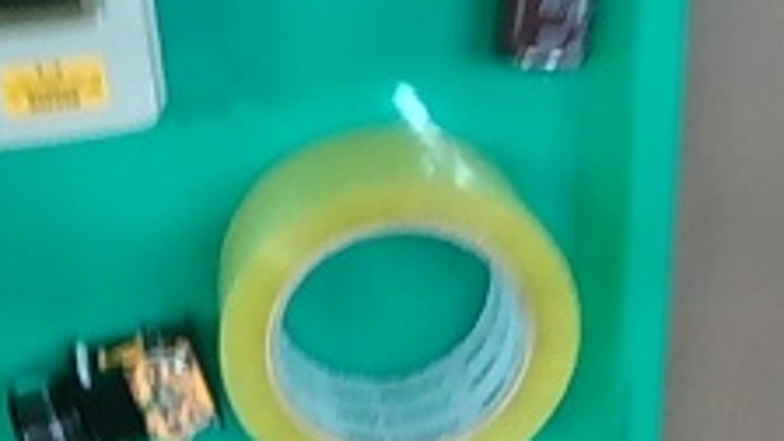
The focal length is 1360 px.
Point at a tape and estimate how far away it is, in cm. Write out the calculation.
Position in the image: (435, 428)
Edges: (222, 315), (579, 315)
Apparent size = 579 - 222 = 357 px
Physical size ≈ 10.9 cm
Distance = focal length · physical size / apparent size = 1360 · 10.9 / 357 = 41.5 cm
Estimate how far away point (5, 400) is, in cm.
46.5
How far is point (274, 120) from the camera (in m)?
0.440
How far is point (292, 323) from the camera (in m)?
0.469
